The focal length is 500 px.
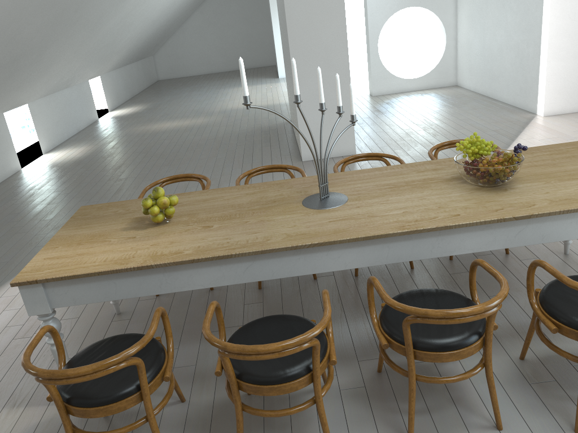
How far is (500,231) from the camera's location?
2.45 metres

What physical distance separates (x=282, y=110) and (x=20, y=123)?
15.3 meters

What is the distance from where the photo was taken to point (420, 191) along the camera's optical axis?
2819 millimetres

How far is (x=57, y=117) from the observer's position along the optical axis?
9.55 m

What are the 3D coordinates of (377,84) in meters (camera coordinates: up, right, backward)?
(2.37, 1.81, -10.17)

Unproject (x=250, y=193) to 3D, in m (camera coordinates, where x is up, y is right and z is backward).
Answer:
(0.05, -0.24, -3.15)

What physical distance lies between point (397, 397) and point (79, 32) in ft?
23.6

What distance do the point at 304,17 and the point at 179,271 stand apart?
431 cm

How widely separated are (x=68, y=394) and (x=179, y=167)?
199 inches

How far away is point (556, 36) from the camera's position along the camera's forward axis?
22.1 feet

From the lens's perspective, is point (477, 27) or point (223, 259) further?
point (477, 27)

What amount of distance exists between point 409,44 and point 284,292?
48.9 ft

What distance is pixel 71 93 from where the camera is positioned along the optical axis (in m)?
10.4

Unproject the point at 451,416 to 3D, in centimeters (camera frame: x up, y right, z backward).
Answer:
(-100, 75, -231)

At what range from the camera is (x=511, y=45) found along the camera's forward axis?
7.79 meters

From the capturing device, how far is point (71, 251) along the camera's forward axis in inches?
104

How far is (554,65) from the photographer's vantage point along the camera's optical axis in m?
6.88

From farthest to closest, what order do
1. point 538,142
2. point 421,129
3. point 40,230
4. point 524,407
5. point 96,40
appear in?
point 96,40, point 421,129, point 538,142, point 40,230, point 524,407

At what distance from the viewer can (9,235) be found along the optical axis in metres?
5.24

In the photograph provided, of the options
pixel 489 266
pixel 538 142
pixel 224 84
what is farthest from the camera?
pixel 224 84

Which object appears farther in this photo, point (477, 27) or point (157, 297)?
point (477, 27)

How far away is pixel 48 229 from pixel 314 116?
131 inches

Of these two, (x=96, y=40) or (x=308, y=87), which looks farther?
(x=96, y=40)
